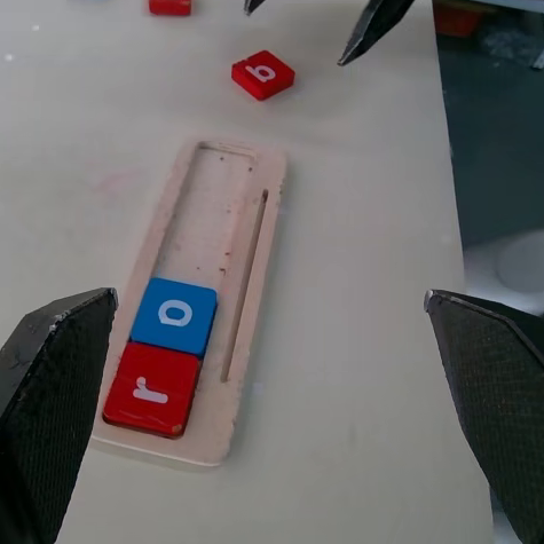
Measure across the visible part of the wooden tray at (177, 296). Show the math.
Actual size ~ 5.7 cm
Edges: (128, 286), (257, 313)
Size in pixels = sqrt((257 - 128)**2 + (313 - 286)**2) = 132 px
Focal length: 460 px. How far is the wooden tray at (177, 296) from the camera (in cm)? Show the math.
Distance = focal length * actual size / size in pixels = 460 * 5.7 / 132 = 19.9 cm
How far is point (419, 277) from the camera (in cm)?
22.1
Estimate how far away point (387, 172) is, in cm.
25.6
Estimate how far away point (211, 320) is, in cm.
18.7
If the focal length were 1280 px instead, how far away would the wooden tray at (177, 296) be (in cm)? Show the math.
Distance = focal length * actual size / size in pixels = 1280 * 5.7 / 132 = 55.3 cm
